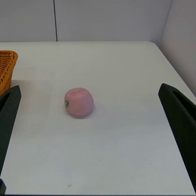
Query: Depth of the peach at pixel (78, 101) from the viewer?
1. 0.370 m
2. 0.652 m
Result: 1
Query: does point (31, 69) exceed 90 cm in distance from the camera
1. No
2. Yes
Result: 1
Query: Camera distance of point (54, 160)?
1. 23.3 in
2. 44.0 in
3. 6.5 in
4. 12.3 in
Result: 4
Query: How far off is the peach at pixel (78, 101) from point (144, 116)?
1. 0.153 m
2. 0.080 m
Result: 1
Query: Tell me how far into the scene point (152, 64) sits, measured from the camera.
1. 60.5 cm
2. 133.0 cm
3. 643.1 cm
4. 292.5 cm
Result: 1
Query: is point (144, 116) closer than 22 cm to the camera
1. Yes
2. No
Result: 2
